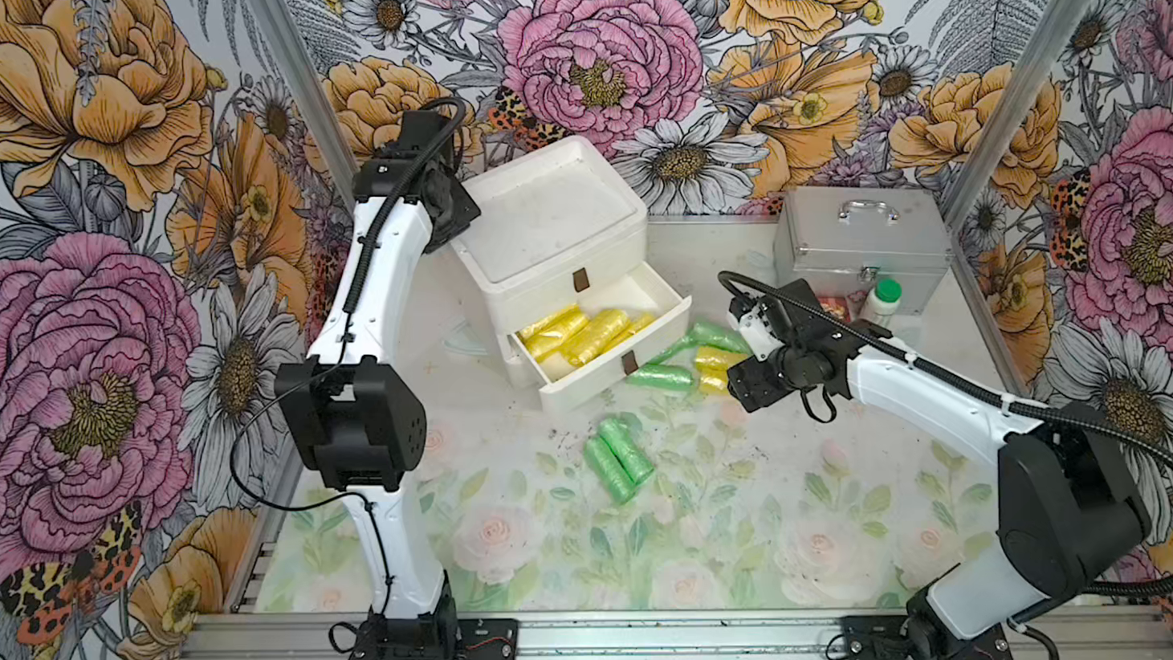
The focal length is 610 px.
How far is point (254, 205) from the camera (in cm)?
90.3
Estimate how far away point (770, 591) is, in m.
0.807
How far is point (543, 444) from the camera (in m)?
0.934
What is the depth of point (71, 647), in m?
0.610
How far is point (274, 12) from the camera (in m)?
0.915
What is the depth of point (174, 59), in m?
0.749
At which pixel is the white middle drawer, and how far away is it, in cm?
(560, 354), 91.9 cm
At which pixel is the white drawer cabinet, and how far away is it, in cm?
(569, 224), 89.4 cm
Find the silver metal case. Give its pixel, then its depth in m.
(825, 250), 1.002 m
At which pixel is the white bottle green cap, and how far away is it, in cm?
(884, 299), 100.0 cm
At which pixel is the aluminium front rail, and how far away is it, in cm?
(763, 655), 76.7 cm
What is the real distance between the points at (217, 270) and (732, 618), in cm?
82.8
